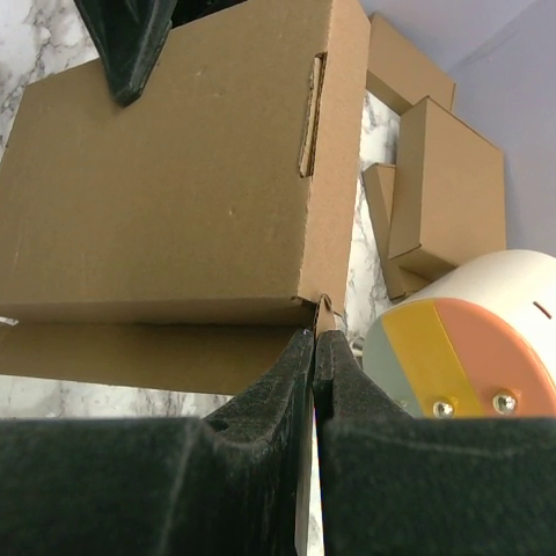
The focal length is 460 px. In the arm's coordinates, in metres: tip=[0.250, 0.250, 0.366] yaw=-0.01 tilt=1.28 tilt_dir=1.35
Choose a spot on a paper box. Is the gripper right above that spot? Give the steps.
Paper box: at (194, 205)
Going straight down, the gripper lands at: (270, 351)
Gap right in the image ~ -0.035 m
Gap up in the image ~ 0.052 m
Image right, in the arm's axes = (cos(yaw), sin(yaw)) = (cos(-0.01), sin(-0.01)) = (1.000, -0.010)
Image up, in the arm's axes = (-sin(yaw), cos(yaw)) = (0.010, 1.000)
Move = gap right * image right + gap up * image up = -0.035 * (1.000, -0.010) + 0.052 * (0.010, 1.000) = (-0.034, 0.052) m
New position = tip + move = (0.250, 0.250) + (-0.034, 0.052) = (0.216, 0.302) m
Distance to move = sqrt((-0.034)**2 + 0.052**2) = 0.062 m
Lined up (within 0.02 m)? 0.062 >= 0.02, so no
